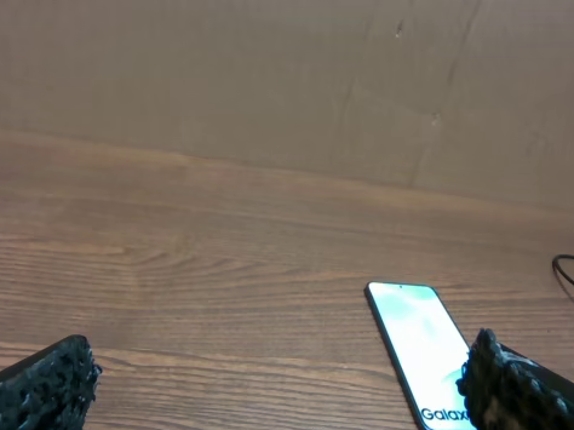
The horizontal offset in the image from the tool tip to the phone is 12.0 cm right.
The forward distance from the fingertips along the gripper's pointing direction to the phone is 18.3 cm.
